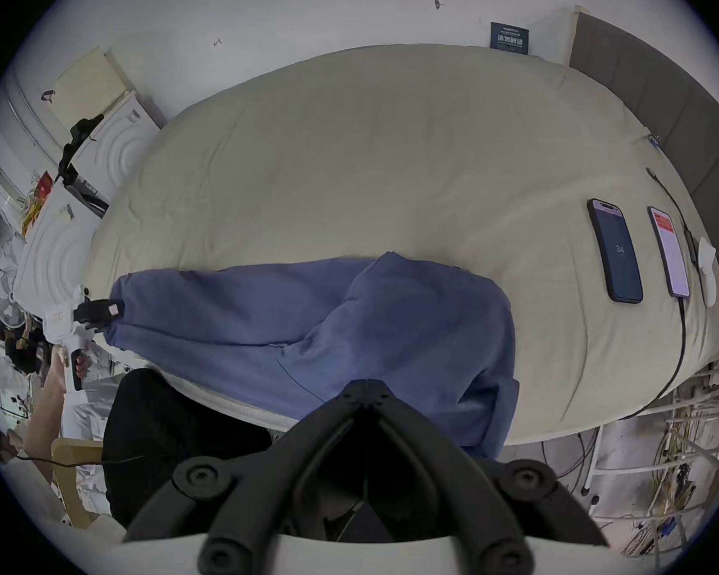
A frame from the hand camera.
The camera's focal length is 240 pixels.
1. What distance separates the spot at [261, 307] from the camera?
~0.250 meters.
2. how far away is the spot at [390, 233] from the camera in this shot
~0.254 meters.
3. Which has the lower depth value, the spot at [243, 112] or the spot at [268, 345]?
The spot at [268, 345].
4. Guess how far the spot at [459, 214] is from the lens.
~0.245 meters.
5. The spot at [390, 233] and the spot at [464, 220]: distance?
~0.085 meters.
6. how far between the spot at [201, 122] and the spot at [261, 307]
~0.823 meters.
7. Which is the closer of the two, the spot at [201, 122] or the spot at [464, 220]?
The spot at [464, 220].
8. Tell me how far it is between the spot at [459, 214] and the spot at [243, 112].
~0.645 meters.
